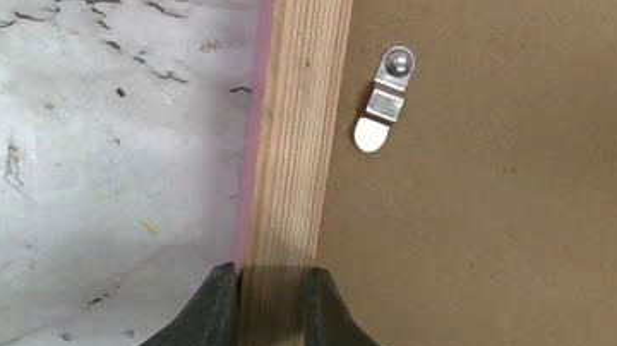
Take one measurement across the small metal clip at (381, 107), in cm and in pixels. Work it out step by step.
Real size ≈ 2.5 cm
Endpoints: (365, 151), (405, 48)
Size in the image = √((405 - 365)² + (151 - 48)²) = 110 px
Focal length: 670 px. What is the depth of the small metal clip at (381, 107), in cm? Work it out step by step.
Distance = focal length × real size / size in the image = 670 × 2.5 / 110 = 15.2 cm
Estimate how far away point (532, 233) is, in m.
0.169
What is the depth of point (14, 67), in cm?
14.0
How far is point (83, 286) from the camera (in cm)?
15.8
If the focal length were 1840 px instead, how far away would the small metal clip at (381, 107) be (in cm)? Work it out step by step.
Distance = focal length × real size / size in the image = 1840 × 2.5 / 110 = 41.8 cm
